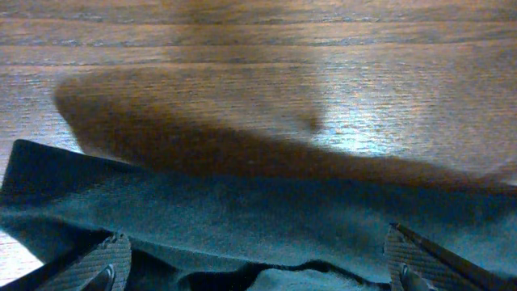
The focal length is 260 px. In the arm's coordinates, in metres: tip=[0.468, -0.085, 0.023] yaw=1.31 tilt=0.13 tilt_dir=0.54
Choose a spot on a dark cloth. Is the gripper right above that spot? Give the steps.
Dark cloth: at (227, 233)
Spot straight below the gripper: (255, 226)
Gap right in the picture ≈ -0.011 m
Gap up in the picture ≈ -0.001 m
Picture right, in the arm's axes = (cos(yaw), sin(yaw)) = (cos(1.31), sin(1.31)) = (0.258, 0.966)
Picture up, in the arm's axes = (-sin(yaw), cos(yaw)) = (-0.966, 0.258)
Move = gap right × picture right + gap up × picture up = -0.011 × (0.258, 0.966) + (-0.001) × (-0.966, 0.258) = (-0.002, -0.011) m
Goal = tip + move = (0.468, -0.085) + (-0.002, -0.011) = (0.466, -0.096) m
Length of the move = √((-0.002)² + (-0.011)²) = 0.011 m
Lined up (within 0.02 m)? 0.011 < 0.02, so yes
